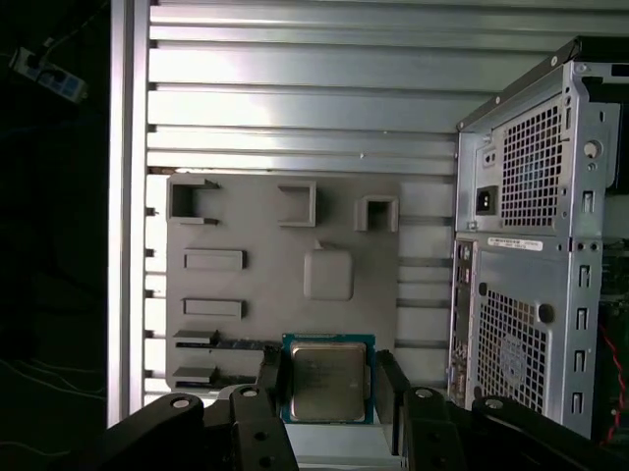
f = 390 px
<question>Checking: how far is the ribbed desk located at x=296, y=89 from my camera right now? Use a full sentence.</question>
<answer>The camera is separated from the ribbed desk located at x=296, y=89 by 0.366 m.</answer>
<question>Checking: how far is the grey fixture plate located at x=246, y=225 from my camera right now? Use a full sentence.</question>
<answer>The camera is separated from the grey fixture plate located at x=246, y=225 by 0.365 m.</answer>
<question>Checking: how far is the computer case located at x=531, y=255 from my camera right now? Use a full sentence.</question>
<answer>The camera is separated from the computer case located at x=531, y=255 by 0.233 m.</answer>
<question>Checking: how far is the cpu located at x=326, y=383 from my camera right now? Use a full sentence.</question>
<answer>The camera is separated from the cpu located at x=326, y=383 by 0.154 m.</answer>
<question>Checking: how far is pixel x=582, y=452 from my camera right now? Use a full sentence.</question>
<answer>The camera is separated from pixel x=582, y=452 by 0.083 m.</answer>
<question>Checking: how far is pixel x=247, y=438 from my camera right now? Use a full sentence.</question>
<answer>The camera is separated from pixel x=247, y=438 by 0.088 m.</answer>
